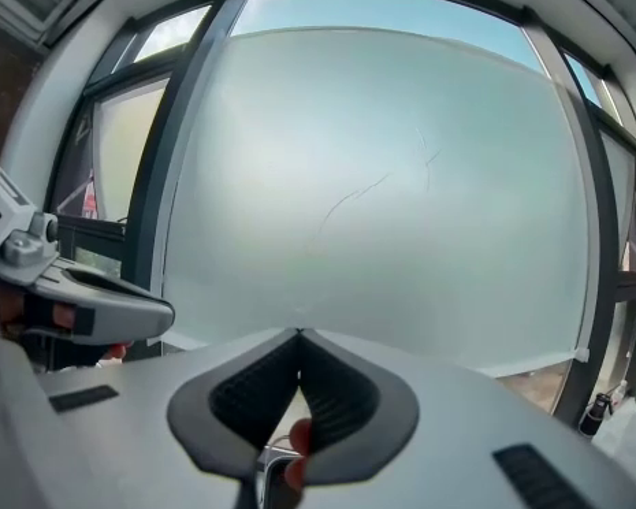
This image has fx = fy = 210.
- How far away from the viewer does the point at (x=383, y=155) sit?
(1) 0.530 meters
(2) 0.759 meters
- (1) 0.530 meters
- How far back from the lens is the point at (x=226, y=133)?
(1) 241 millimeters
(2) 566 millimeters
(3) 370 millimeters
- (2) 566 millimeters
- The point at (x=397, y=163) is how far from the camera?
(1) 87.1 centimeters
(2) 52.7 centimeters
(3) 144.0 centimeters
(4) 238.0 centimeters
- (2) 52.7 centimeters
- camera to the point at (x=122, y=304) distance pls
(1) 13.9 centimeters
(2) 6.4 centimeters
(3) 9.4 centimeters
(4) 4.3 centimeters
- (3) 9.4 centimeters
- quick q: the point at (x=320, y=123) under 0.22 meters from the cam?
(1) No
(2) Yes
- (1) No
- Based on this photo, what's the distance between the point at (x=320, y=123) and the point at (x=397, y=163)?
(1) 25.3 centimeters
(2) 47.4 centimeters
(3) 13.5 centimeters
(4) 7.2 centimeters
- (1) 25.3 centimeters
